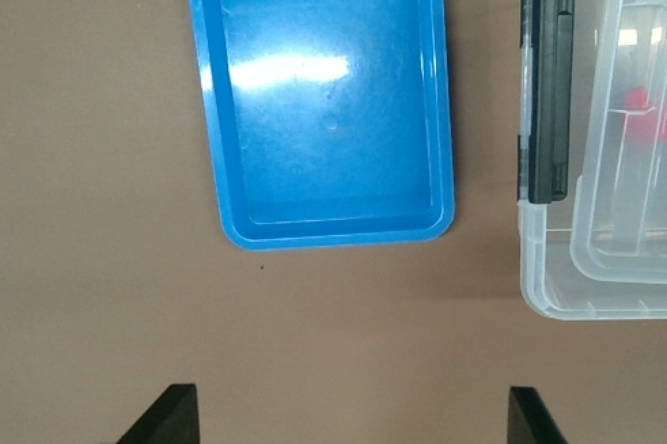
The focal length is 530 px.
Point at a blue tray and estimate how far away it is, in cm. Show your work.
Position in the image: (319, 22)
Edges: (203, 93), (447, 77)
Apparent span = √((447 − 203)² + (93 − 77)²) = 245 px
True span ≈ 26.4 cm
Distance = focal length × true span / apparent span = 530 × 26.4 / 245 = 57.1 cm
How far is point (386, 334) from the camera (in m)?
0.648
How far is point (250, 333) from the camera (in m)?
0.657
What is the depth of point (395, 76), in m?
0.579
